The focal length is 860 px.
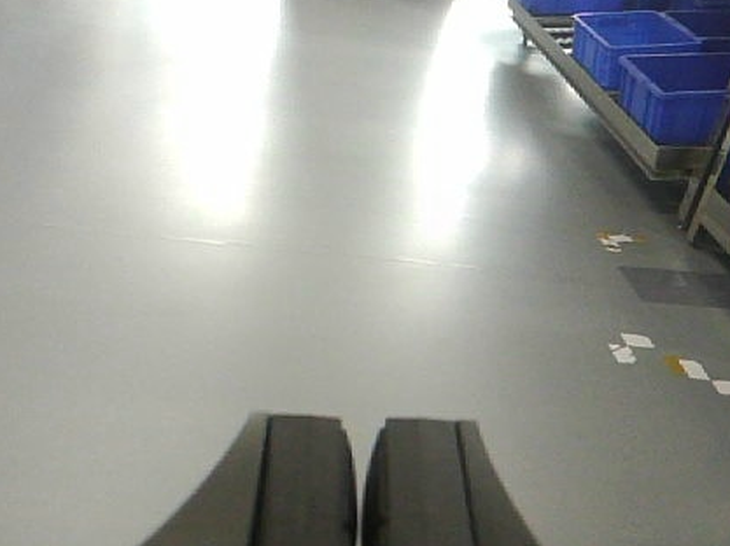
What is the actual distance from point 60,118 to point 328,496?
2.664 metres

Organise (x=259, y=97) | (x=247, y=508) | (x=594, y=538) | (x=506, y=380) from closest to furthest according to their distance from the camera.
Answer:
(x=247, y=508) → (x=594, y=538) → (x=506, y=380) → (x=259, y=97)

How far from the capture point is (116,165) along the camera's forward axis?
2356 mm

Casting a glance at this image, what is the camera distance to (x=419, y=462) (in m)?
0.102

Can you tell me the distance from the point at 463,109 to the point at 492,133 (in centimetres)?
21.8

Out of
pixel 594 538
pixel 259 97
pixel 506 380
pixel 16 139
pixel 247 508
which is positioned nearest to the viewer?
pixel 247 508

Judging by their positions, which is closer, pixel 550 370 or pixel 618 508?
pixel 618 508

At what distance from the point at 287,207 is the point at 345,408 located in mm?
811

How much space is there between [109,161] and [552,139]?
1.467 m

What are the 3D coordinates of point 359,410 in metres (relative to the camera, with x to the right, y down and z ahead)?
(-0.010, 0.257, 1.627)

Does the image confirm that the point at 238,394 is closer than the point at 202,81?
Yes

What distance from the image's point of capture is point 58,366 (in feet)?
5.284

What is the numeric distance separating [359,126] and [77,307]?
133.3 centimetres

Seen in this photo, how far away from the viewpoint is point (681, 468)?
5.303ft

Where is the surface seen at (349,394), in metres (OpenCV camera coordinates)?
(-0.030, 0.233, 1.664)

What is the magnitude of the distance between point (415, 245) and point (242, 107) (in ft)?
3.127

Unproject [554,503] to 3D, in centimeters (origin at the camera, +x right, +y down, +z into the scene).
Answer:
(32.1, 39.1, 149.1)

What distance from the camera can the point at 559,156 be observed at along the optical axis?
9.346 ft

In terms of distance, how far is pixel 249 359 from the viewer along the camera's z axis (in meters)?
1.712

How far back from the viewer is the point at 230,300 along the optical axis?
74.08 inches

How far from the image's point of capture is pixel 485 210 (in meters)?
2.437

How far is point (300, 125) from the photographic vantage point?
2777mm

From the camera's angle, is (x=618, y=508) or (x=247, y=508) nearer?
(x=247, y=508)
